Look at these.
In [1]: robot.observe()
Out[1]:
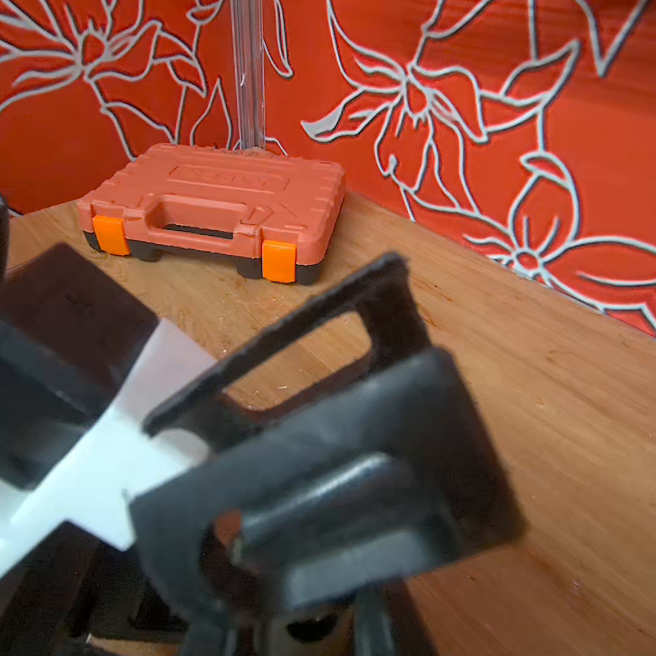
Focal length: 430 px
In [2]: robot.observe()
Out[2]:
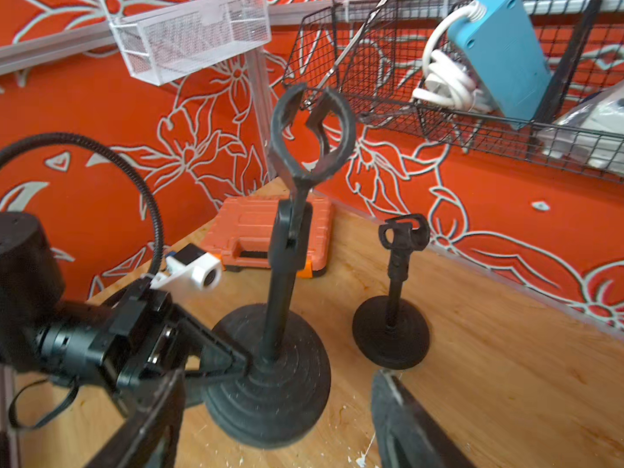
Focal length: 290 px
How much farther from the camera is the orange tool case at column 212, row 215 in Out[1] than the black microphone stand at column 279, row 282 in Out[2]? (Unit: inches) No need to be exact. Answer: 11 inches
